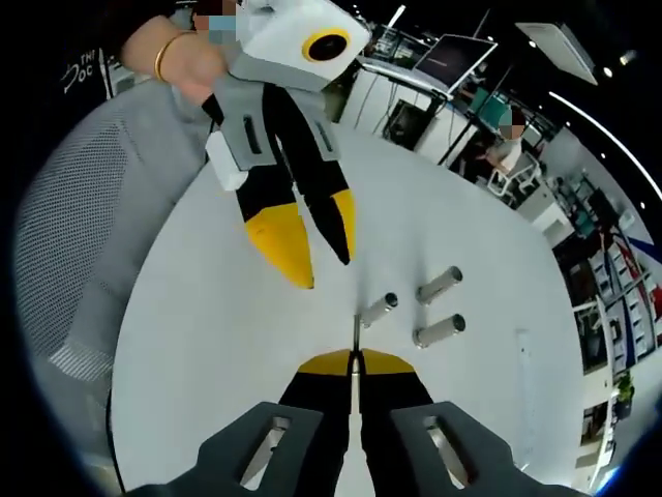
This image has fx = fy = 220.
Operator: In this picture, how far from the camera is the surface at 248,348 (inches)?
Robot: 6.7 inches.
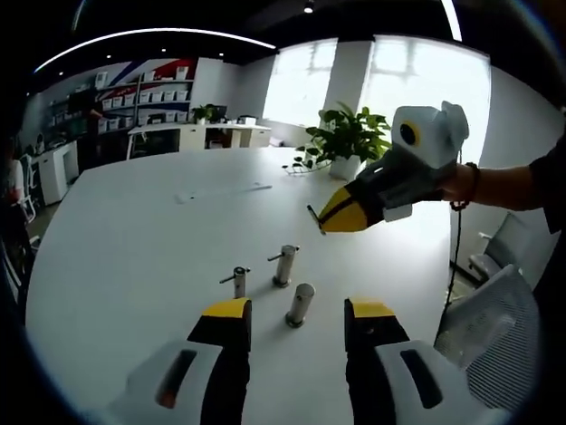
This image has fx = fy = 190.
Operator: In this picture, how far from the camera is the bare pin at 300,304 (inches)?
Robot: 7.5 inches.
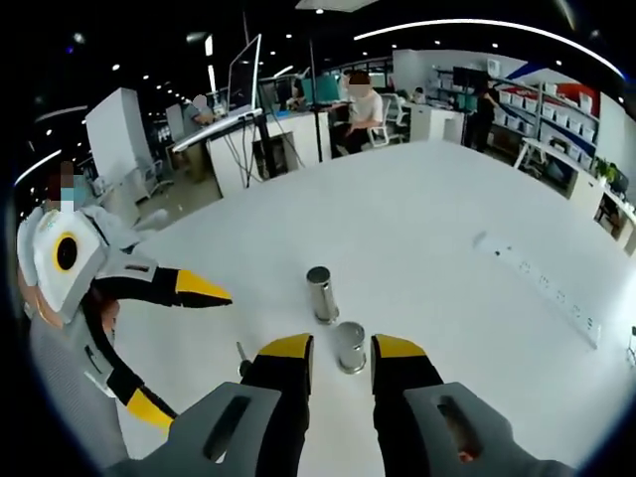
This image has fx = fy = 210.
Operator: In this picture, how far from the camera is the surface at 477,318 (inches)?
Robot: 7.0 inches.
